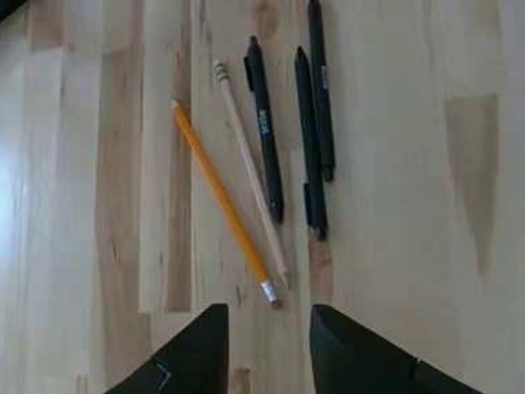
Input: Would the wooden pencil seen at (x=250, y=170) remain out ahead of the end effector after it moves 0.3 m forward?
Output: no
